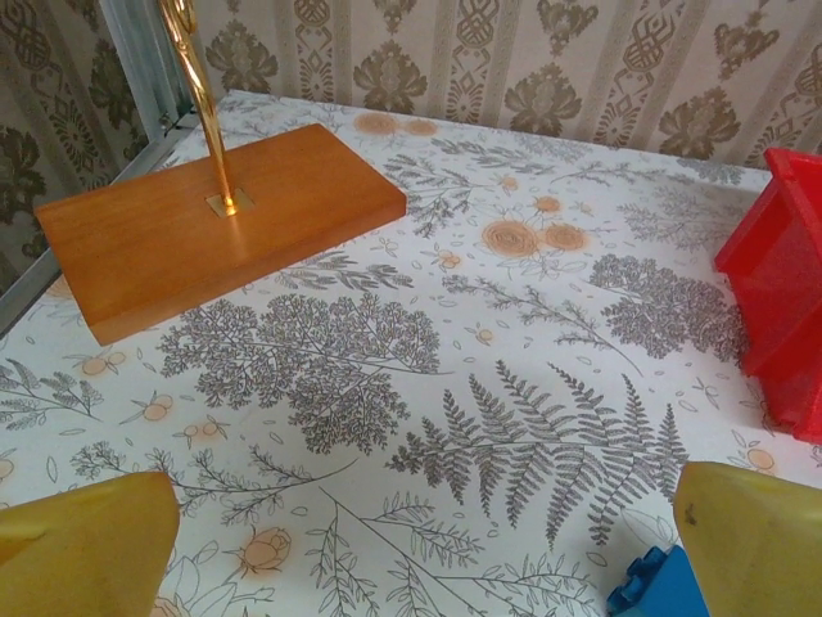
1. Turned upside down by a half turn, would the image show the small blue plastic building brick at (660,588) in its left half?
yes
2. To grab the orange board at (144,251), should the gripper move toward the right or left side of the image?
left
